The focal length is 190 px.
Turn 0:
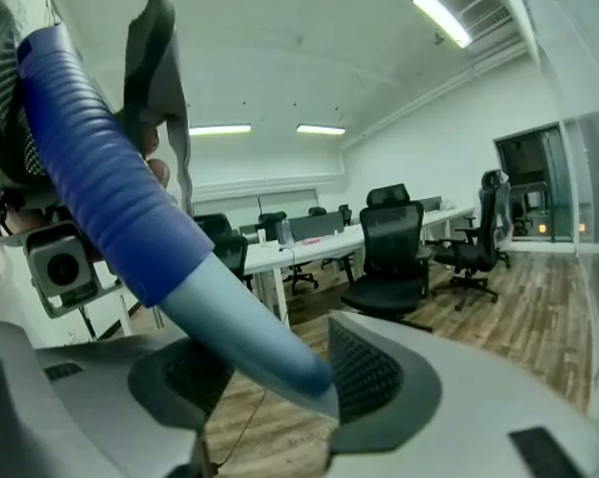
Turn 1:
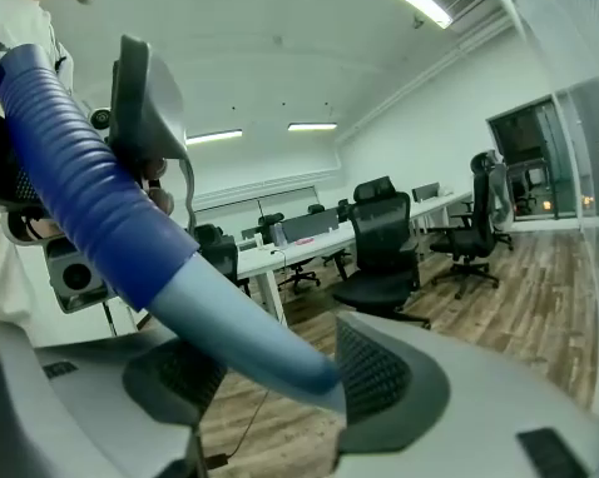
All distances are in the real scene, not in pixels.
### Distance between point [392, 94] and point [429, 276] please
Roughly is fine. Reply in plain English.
~4.0 m

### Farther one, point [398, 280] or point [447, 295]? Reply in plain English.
Probably point [447, 295].

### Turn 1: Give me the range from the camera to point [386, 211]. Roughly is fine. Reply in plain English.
Approximately 1.7 m.

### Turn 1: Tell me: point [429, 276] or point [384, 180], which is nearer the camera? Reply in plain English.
Looks like point [384, 180].

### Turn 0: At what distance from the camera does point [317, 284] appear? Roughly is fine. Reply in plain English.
Approximately 3.2 m.

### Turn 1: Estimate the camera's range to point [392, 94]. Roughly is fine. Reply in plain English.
Around 3.5 m.

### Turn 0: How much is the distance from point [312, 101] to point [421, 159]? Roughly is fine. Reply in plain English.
3.0 m

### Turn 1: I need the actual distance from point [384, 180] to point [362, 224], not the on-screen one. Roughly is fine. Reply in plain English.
Around 0.5 m.

